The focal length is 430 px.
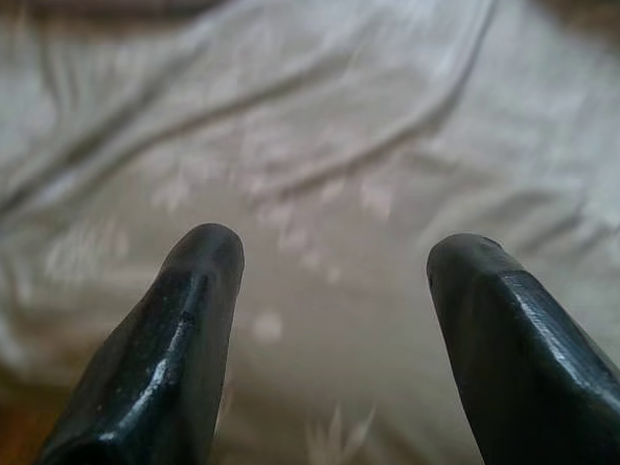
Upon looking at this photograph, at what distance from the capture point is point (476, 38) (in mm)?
508

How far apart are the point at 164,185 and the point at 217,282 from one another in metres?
0.293

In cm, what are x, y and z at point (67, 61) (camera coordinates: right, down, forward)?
(-22.0, -15.6, 37.7)

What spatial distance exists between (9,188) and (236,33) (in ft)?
0.847

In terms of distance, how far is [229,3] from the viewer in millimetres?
449

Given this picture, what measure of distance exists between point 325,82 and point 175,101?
0.495ft

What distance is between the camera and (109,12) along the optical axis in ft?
1.325

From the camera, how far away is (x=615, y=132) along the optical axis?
1.569ft

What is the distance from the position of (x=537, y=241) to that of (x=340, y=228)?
0.612 ft

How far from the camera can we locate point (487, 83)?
1.561ft

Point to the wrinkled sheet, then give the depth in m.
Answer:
[326,136], 0.398 m

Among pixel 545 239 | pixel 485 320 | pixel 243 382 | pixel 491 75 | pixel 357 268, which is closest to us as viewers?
pixel 485 320

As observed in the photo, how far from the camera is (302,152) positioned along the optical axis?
385mm

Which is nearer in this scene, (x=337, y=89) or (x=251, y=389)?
(x=251, y=389)

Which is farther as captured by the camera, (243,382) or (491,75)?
(491,75)

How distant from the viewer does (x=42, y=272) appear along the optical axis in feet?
0.993

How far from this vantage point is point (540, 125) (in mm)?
459

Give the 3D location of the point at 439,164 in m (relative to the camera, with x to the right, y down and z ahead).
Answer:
(0.125, -0.066, 0.408)
